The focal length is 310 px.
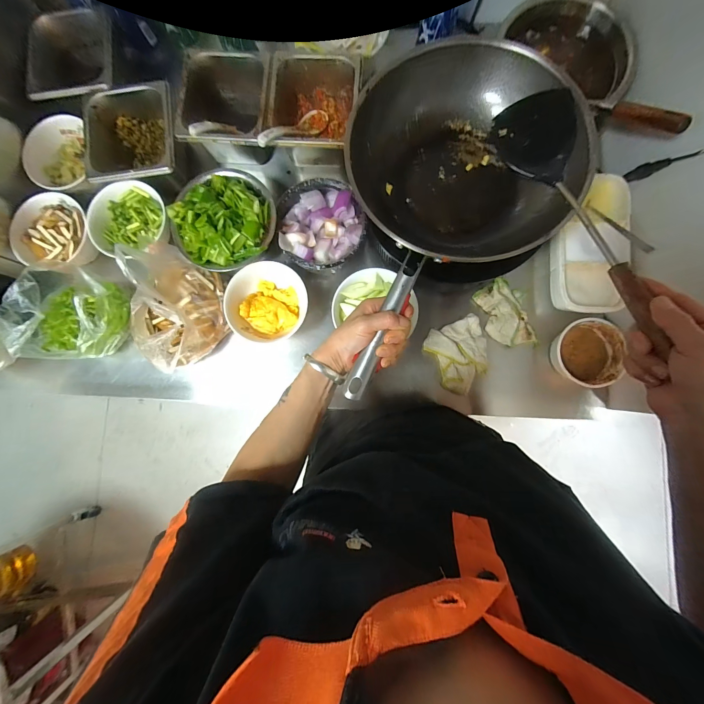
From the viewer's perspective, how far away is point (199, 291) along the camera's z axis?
0.557 metres

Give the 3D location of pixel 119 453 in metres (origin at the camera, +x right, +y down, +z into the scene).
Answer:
(-1.060, 0.464, 1.425)

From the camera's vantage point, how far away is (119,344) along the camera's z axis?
60.0 centimetres

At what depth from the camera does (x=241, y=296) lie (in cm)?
56.5

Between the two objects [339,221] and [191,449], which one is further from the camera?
[191,449]

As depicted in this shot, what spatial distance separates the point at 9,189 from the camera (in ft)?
1.955

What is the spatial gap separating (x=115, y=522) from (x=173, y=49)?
1.752 metres

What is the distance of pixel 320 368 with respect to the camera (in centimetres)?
39.6

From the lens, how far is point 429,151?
1.711ft

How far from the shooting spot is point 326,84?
23.06 inches

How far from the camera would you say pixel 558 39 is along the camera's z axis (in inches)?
21.98

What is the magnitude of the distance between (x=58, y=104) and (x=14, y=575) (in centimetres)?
181.4

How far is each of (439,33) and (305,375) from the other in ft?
2.186

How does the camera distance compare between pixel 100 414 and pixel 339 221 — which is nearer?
pixel 339 221

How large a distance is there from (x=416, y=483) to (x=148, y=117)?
2.696 ft

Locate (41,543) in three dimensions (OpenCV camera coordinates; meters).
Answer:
(-1.250, 0.771, 1.261)

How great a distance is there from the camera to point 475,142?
0.520m

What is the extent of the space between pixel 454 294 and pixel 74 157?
0.788 metres

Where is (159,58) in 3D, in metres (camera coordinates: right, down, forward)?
(-0.411, -0.626, 0.668)

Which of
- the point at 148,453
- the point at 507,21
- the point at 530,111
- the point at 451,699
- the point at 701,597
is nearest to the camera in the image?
the point at 451,699

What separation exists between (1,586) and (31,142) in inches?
68.74

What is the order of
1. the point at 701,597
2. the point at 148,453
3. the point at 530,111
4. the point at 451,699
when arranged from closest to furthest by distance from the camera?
1. the point at 451,699
2. the point at 701,597
3. the point at 530,111
4. the point at 148,453

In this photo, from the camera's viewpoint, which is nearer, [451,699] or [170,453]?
[451,699]
